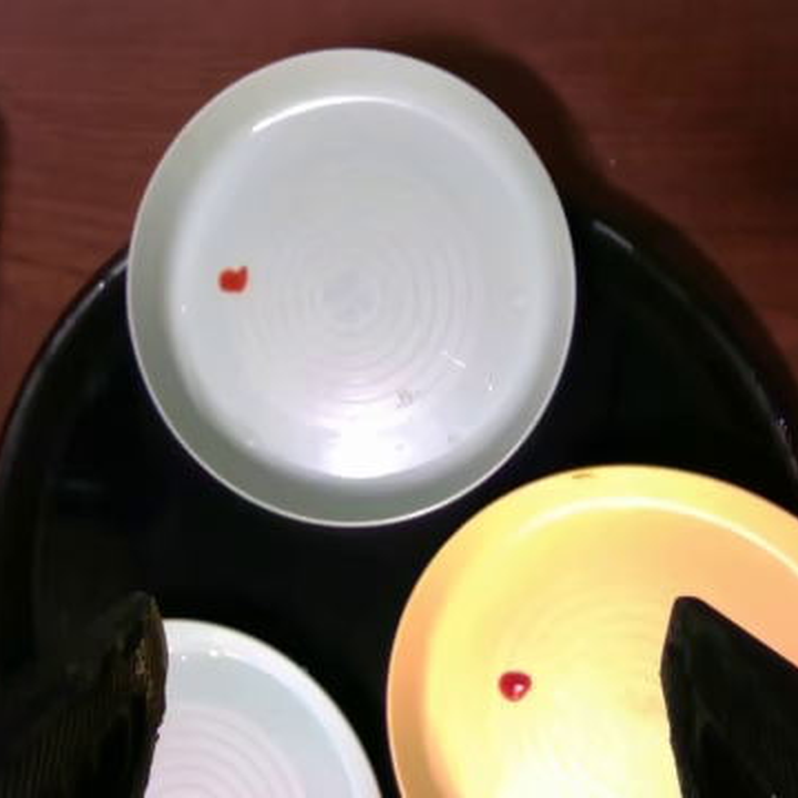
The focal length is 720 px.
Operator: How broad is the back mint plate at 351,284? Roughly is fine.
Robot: 18 cm.
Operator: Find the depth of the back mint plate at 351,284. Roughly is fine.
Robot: 30 cm.
